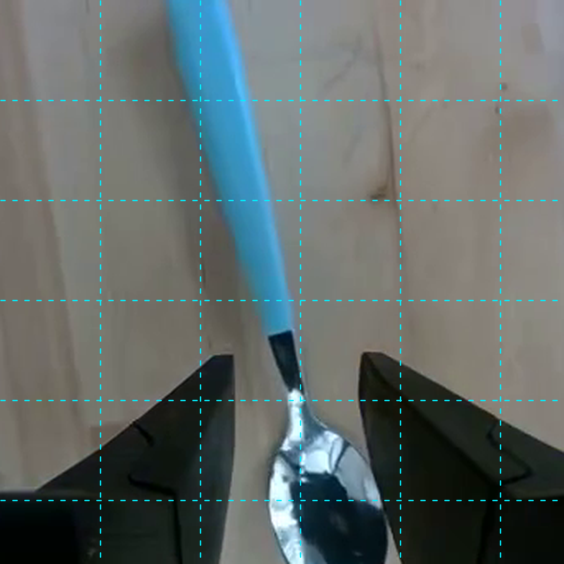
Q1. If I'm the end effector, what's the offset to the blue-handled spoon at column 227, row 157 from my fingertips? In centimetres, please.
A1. 1.8 centimeters to the left / 4.1 centimeters up / 4.1 centimeters forward

